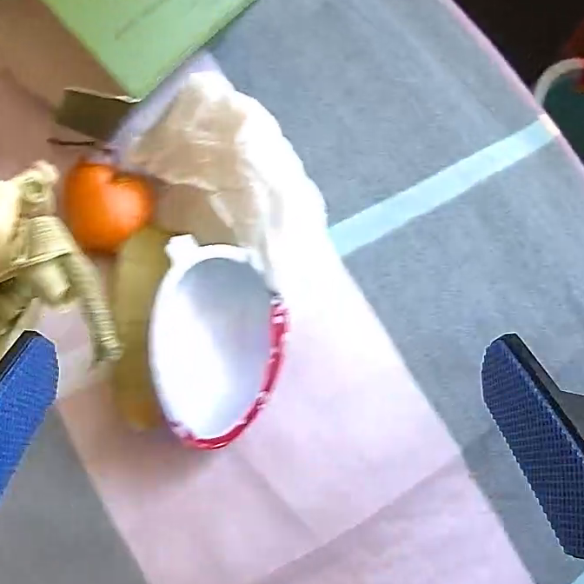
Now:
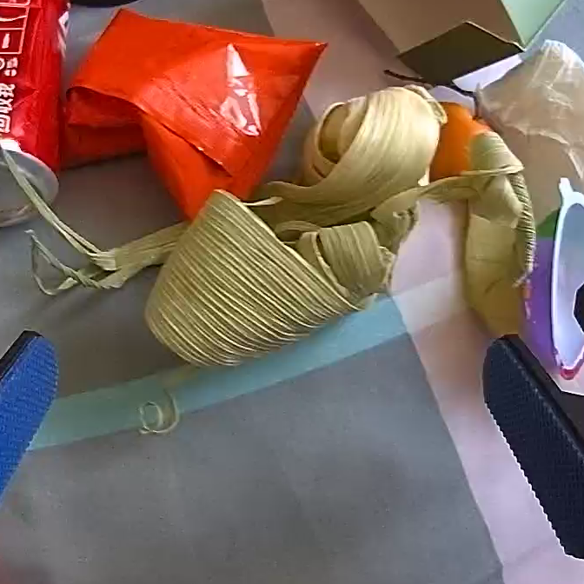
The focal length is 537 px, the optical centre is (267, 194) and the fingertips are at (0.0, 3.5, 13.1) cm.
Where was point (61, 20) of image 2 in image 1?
out of view
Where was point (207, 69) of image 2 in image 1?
out of view
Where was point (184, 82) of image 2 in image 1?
out of view
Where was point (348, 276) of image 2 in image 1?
out of view
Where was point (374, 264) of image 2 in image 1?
out of view
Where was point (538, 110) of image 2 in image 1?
[183, 156]
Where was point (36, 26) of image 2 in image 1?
out of view
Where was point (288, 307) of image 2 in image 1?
out of view
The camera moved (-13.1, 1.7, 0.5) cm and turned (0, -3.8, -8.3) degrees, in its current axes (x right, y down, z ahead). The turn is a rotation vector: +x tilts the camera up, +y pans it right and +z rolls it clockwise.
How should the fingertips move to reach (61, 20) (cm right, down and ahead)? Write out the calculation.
Match in image 1: out of view, so can't triangulate
Depth: about 18.4 cm
Right of the camera: about -7.7 cm
Down from the camera: about -6.5 cm
From the fingertips = (right, down, depth) - fingertips = (-7.7, -6.5, 18.4) - (0.0, 3.5, 13.1) = (-7.7, -10.0, 5.3) cm
Between the fingers? no
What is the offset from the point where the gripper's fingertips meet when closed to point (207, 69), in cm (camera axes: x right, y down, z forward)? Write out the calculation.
Match in image 1: out of view, so can't triangulate
Depth: about 17.7 cm
Right of the camera = (x - centre x) * depth / focal length = (207 - 267) * 17.7 / 537 = -2.0 cm
Down from the camera = (y - centre y) * depth / focal length = (69 - 194) * 17.7 / 537 = -4.1 cm
From the fingertips = (right, down, depth) - fingertips = (-2.0, -4.1, 17.7) - (0.0, 3.5, 13.1) = (-2.0, -7.6, 4.6) cm
Between the fingers? no
